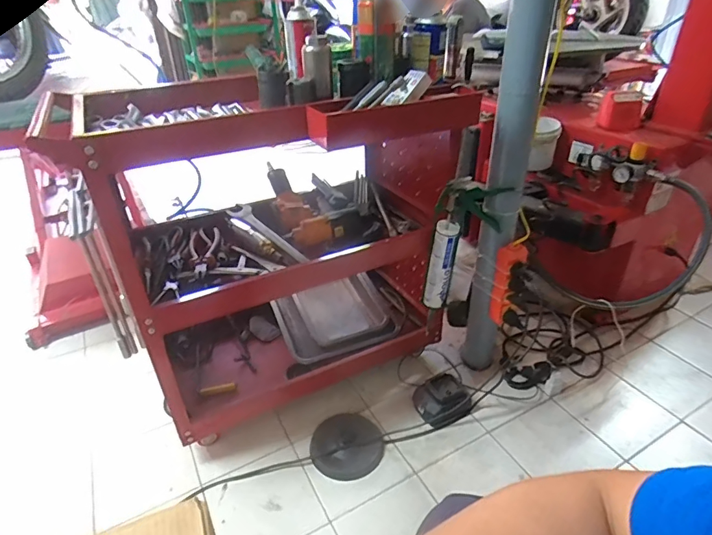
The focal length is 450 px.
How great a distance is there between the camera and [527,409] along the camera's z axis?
104.1 cm

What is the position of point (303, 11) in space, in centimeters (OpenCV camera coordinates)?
(-10.1, -49.7, 86.8)

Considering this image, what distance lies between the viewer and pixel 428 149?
3.223 feet

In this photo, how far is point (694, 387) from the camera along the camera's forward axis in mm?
1053

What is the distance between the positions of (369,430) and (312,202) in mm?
556

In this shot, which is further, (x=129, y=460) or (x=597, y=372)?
(x=597, y=372)

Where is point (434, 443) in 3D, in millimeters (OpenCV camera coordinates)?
(172, 385, 977)

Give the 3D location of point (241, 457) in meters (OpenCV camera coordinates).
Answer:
(-0.247, 0.409, 0.964)

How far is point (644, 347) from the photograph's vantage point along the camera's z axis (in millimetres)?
1180

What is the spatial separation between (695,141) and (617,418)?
2.114 feet

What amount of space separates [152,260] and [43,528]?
53.5 centimetres

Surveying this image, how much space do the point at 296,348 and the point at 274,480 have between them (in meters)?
0.307

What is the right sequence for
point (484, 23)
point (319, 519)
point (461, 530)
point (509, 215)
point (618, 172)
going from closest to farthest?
point (461, 530), point (319, 519), point (509, 215), point (618, 172), point (484, 23)

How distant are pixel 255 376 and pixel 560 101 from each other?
1193mm

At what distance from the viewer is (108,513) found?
0.871 meters

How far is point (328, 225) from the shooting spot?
0.984 meters

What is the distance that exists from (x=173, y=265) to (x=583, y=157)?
3.334 feet

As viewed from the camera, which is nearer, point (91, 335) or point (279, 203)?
point (279, 203)

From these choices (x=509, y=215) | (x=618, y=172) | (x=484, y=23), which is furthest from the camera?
(x=484, y=23)

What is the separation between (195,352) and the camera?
1.118 m

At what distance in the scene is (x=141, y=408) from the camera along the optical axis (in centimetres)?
103.5

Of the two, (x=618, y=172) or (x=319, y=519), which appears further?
(x=618, y=172)

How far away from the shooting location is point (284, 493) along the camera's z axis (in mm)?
892
